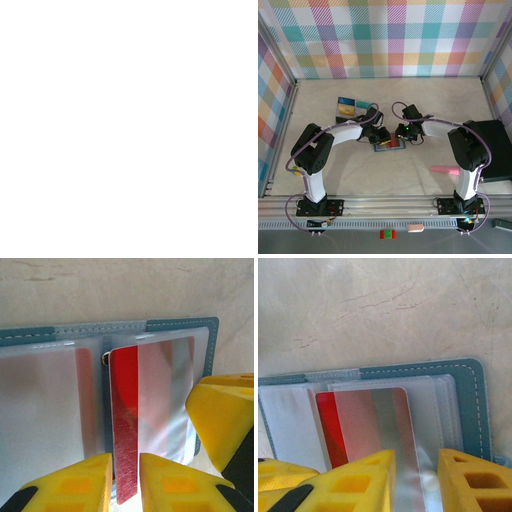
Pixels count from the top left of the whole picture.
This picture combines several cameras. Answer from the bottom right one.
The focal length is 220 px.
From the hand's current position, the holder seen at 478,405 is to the right.
